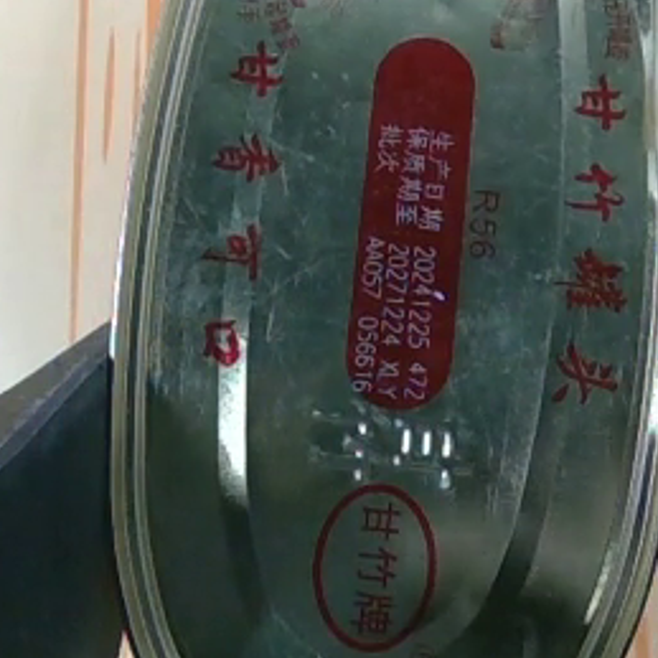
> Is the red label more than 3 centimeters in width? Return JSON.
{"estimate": false}
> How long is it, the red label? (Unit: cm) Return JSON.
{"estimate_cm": 4.4}
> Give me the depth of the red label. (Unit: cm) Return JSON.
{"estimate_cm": 11.5}
